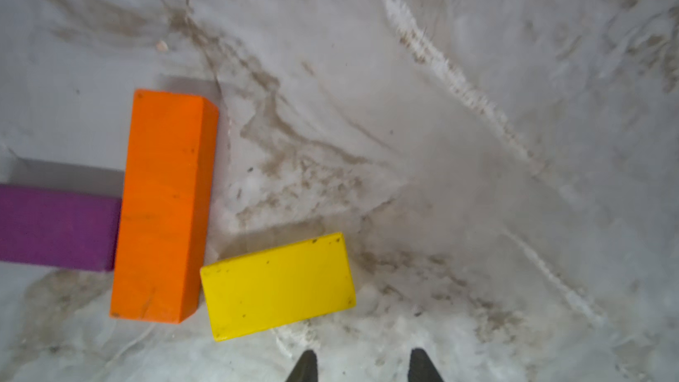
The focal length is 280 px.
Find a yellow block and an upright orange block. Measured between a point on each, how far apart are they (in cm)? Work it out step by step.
Yellow block: at (278, 285), depth ≈ 11.7 cm
Upright orange block: at (162, 205), depth ≈ 11.4 cm
Difference across the image ≈ 5.6 cm
Depth difference = 11.7 − 11.4 = 0.3 cm
Distance = √(difference across the image² + depth difference²) = √(5.6² + 0.3²) = 5.6 cm
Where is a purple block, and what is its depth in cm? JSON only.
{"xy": [43, 226], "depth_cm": 11.1}
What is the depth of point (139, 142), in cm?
11.4
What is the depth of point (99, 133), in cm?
12.6
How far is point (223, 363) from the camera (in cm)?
12.8
